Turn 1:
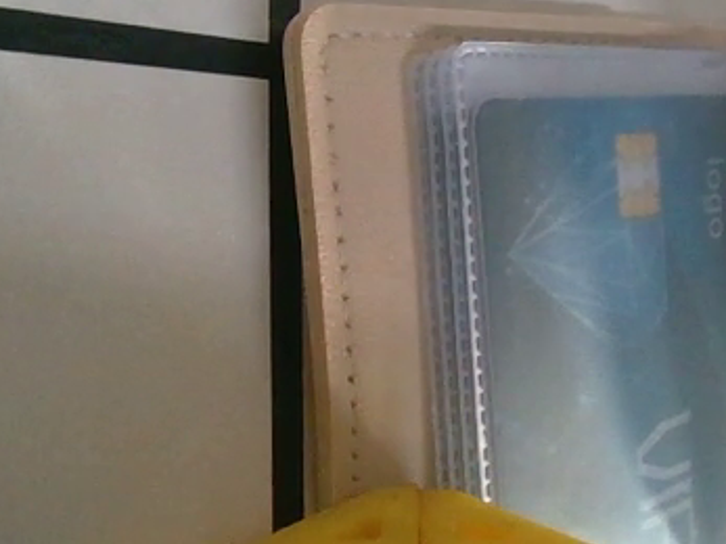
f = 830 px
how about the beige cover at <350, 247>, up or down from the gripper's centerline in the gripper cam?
Up.
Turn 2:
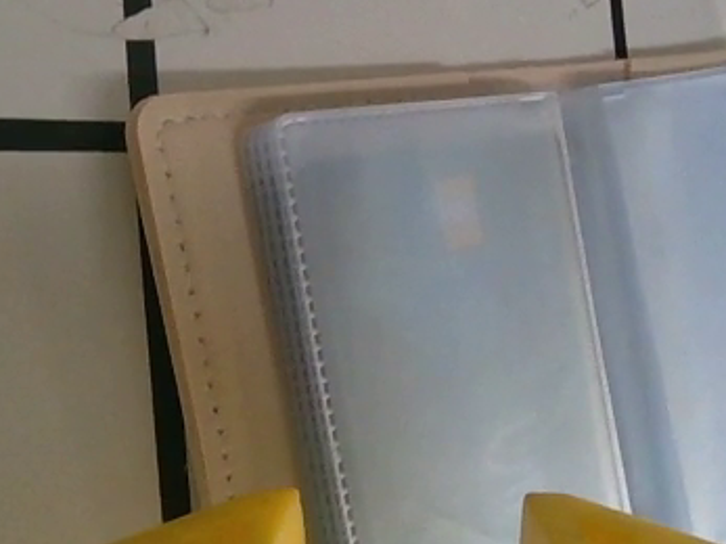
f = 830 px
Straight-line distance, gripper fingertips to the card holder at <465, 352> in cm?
Roughly 3.4 cm.
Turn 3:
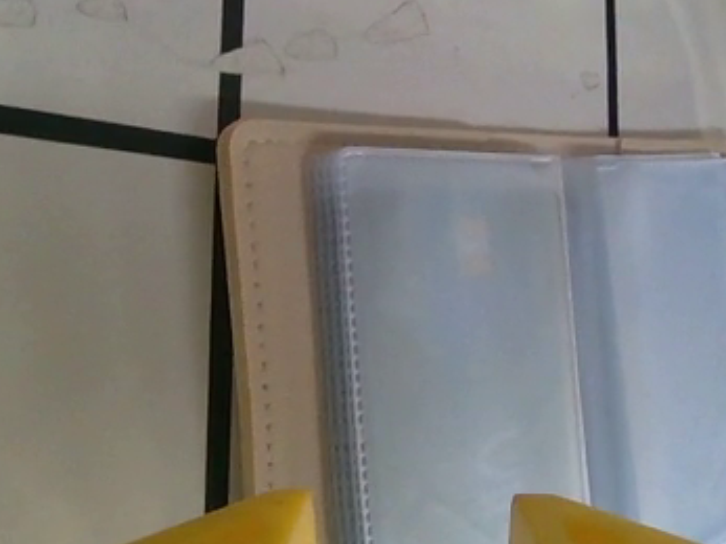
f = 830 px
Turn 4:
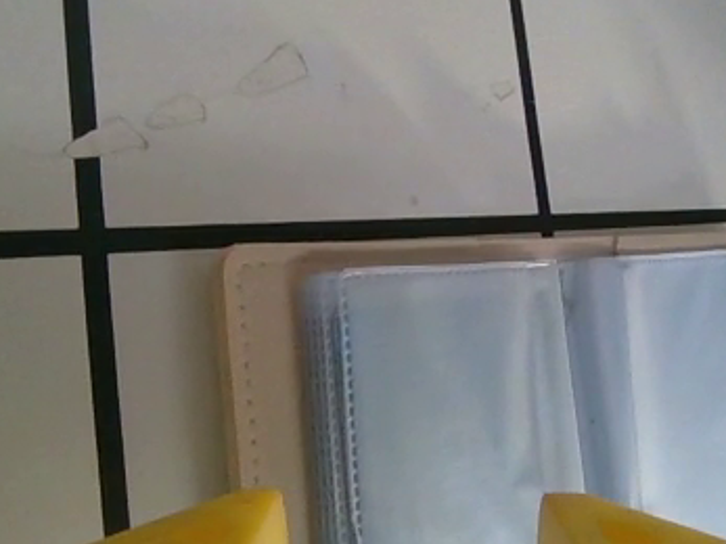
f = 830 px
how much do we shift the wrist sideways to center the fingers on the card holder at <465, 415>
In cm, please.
1.1 cm right.
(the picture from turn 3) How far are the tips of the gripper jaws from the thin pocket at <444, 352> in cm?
Roughly 4.9 cm.
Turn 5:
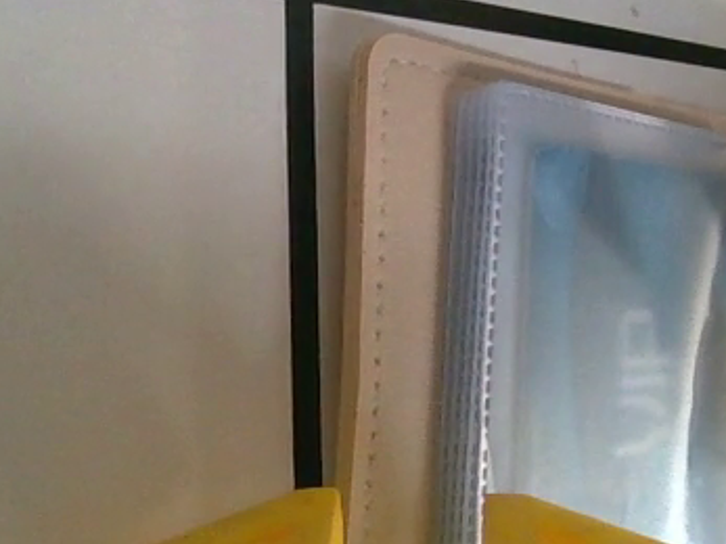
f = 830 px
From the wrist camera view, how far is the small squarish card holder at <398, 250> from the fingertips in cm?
Roughly 3.5 cm.
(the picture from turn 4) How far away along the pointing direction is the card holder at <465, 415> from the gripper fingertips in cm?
Roughly 5.2 cm.
